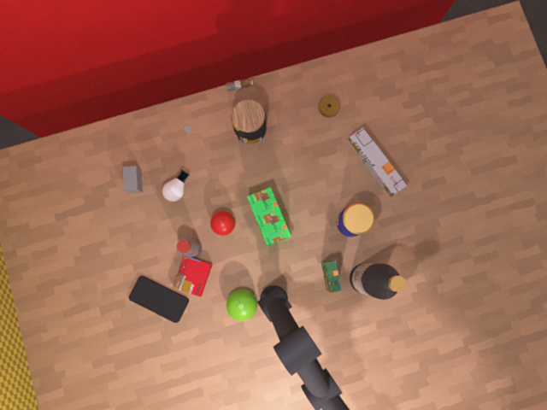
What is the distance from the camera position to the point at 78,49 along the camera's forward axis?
116.5 centimetres

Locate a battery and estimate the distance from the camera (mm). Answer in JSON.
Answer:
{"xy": [239, 84], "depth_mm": 1176}

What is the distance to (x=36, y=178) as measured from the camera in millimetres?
1157

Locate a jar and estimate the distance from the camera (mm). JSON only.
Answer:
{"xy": [249, 121], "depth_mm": 1068}

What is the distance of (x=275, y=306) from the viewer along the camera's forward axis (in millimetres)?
894

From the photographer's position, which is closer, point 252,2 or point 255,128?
point 255,128

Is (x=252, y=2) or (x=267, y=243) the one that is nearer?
(x=267, y=243)

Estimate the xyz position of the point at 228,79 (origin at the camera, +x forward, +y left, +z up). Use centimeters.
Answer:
(162.5, 16.3, 45.6)

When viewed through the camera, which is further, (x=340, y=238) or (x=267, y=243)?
(x=340, y=238)

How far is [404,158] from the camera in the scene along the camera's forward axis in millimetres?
1176

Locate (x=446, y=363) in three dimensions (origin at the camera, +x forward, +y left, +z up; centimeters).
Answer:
(110.9, -43.1, -39.4)

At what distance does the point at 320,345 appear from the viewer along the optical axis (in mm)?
1111

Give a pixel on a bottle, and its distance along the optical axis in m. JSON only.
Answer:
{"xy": [377, 280], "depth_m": 0.912}

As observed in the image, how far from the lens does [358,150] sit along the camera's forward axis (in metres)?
1.149

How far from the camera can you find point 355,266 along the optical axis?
113.1 cm

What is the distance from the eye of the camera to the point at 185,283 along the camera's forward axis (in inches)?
43.42

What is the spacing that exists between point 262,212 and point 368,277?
0.296 metres

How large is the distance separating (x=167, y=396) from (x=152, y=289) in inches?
10.37

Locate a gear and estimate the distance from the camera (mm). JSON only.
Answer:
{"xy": [326, 108], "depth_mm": 1172}

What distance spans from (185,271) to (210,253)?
0.258ft

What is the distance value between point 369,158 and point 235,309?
0.503 metres
